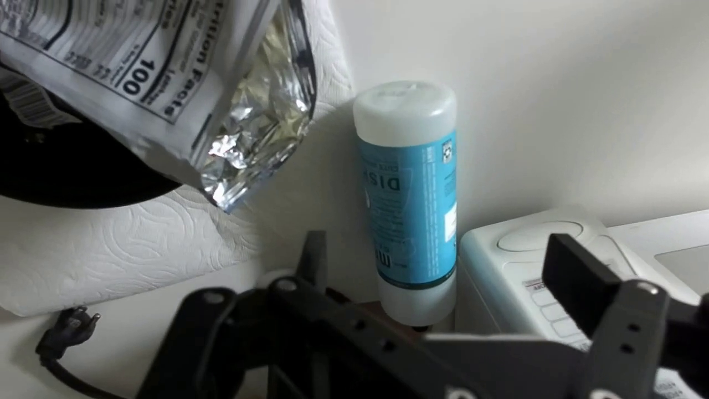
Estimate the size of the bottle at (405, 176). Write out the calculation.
Physical size ≈ 17.9 cm
Edges: (405, 81), (405, 324)
Size in the image = 324 - 81 = 243 px
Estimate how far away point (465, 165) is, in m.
0.310
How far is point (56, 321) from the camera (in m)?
0.335
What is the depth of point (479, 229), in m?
0.324
